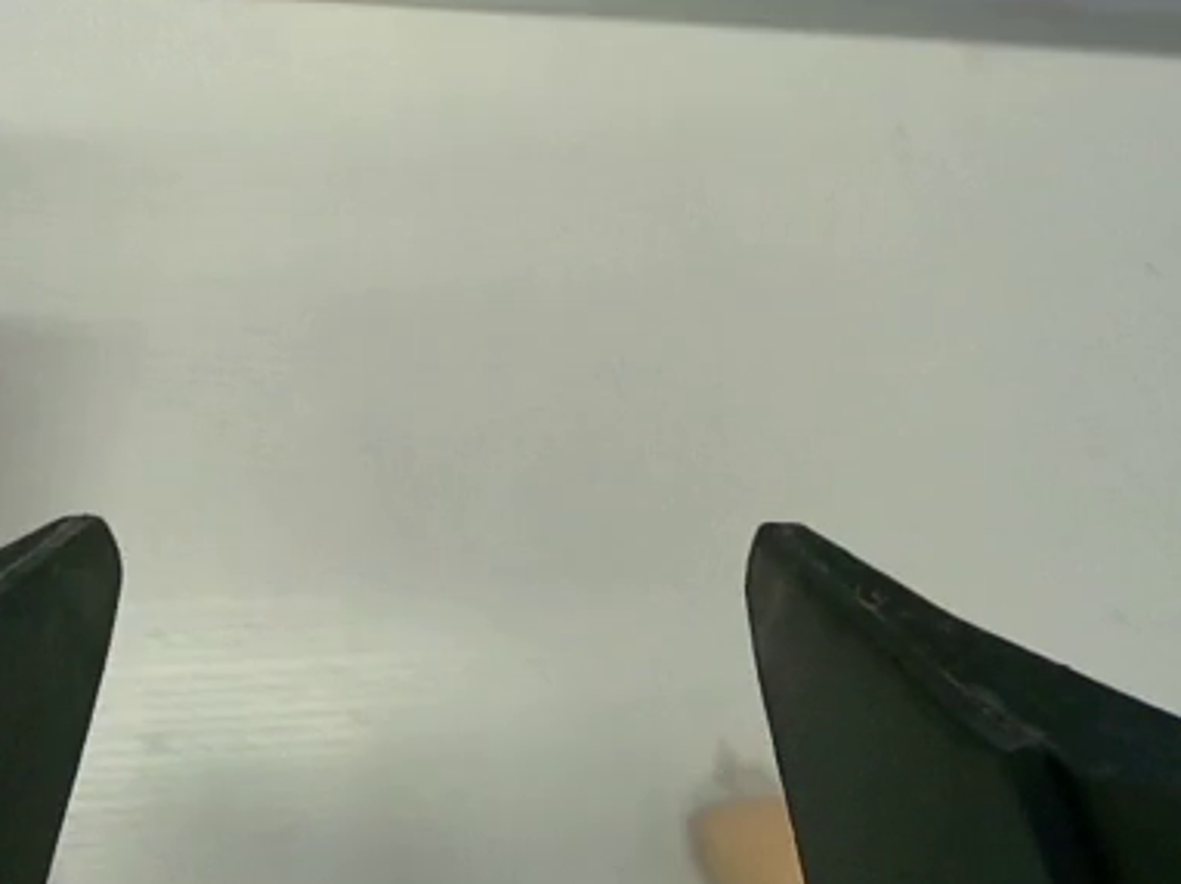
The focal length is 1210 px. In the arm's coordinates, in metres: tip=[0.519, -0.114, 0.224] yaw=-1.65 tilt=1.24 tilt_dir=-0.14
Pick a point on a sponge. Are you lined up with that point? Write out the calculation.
Sponge: pixel (746, 854)
Spot straight below the gripper: (318, 715)
Gap right in the picture ≈ 0.112 m
Gap up in the picture ≈ -0.036 m
Picture right, in the arm's axes = (cos(yaw), sin(yaw)) = (cos(-1.65), sin(-1.65)) = (-0.079, -0.997)
Picture up, in the arm's axes = (-sin(yaw), cos(yaw)) = (0.997, -0.079)
Move = gap right × picture right + gap up × picture up = 0.112 × (-0.079, -0.997) + (-0.036) × (0.997, -0.079) = (-0.045, -0.109) m
New position = tip + move = (0.519, -0.114) + (-0.045, -0.109) = (0.474, -0.223) m
Length of the move = √((-0.045)² + (-0.109)²) = 0.118 m
Lined up (within 0.02 m)? 0.118 ≥ 0.02, so no
